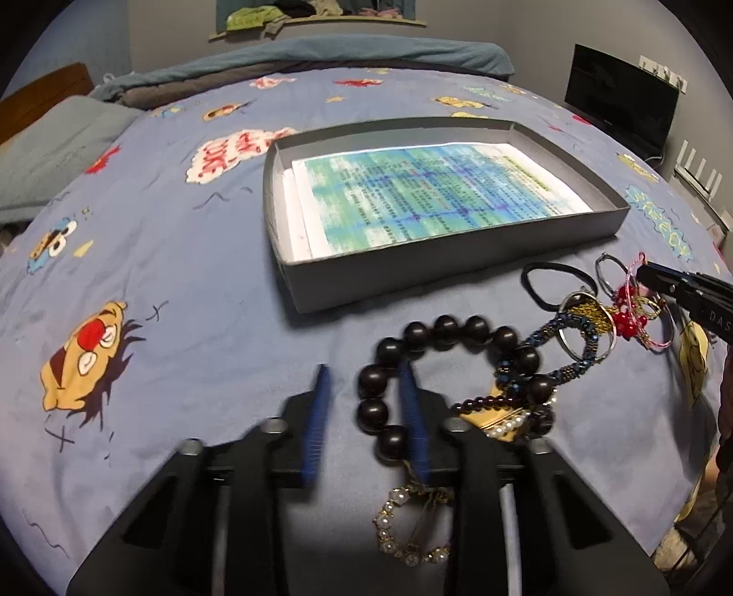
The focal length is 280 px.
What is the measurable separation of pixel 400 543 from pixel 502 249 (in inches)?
6.09

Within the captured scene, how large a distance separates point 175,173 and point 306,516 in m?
0.366

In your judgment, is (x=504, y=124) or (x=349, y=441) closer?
(x=349, y=441)

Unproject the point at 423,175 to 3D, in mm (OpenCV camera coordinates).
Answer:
(51, -115, 232)

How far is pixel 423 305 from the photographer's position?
14.4 cm

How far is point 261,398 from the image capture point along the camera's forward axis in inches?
4.49

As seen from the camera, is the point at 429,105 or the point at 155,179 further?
the point at 429,105

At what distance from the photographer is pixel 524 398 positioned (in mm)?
111

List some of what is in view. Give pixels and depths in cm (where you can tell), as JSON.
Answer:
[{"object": "pearl bracelet", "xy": [407, 536]}, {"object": "shallow grey box", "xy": [412, 270], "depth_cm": 13.8}, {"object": "dark bead bracelet", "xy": [454, 327]}, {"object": "dark screen", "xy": [618, 96]}, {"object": "blue beaded rope bracelet", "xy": [568, 330]}]

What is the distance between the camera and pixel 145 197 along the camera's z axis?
0.758 feet

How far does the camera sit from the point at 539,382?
106mm

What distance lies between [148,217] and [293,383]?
0.769 ft

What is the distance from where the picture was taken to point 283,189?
221 millimetres

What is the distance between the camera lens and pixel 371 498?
0.296 ft

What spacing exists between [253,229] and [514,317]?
0.181m

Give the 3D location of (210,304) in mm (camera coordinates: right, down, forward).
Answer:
(-92, 1, 149)

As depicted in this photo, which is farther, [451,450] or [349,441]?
[349,441]

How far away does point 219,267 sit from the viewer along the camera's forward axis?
168 mm
